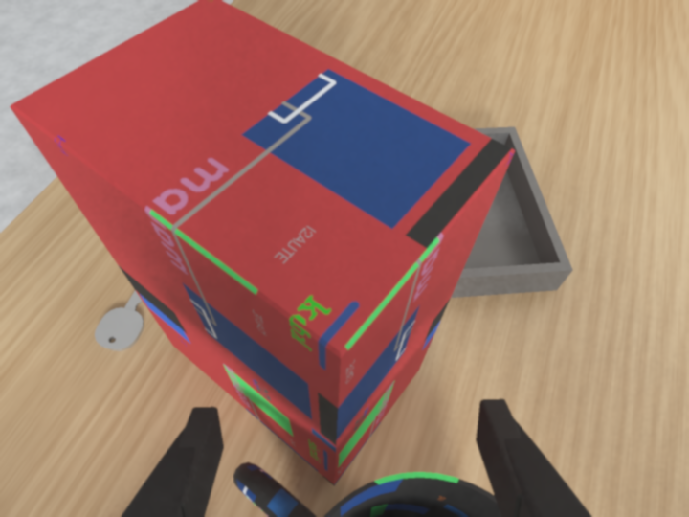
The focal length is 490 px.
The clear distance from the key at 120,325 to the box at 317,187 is 21 mm.
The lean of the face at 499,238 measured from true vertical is 90 degrees.
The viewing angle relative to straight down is 33 degrees.
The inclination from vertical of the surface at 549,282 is 0 degrees.
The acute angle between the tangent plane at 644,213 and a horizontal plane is 0 degrees.
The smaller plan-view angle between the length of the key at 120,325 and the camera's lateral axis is 74 degrees.
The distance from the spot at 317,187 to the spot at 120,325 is 206 mm.
